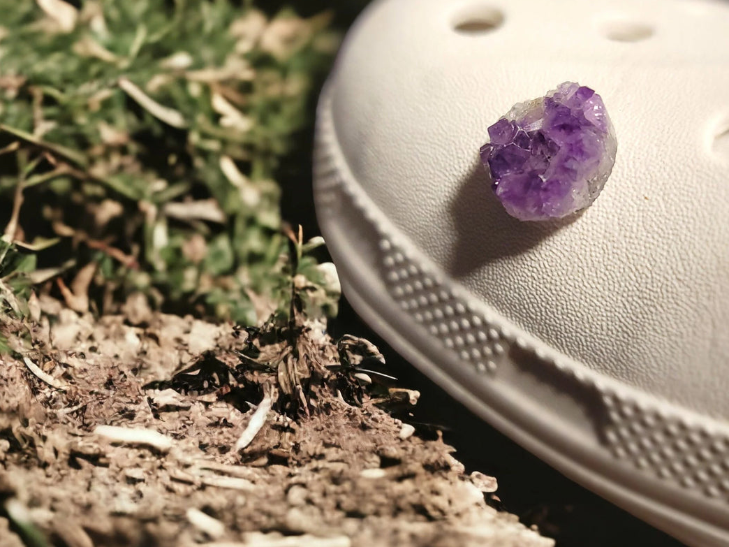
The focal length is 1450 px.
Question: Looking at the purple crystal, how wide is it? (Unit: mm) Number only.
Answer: 21

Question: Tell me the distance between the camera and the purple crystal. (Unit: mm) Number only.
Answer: 249

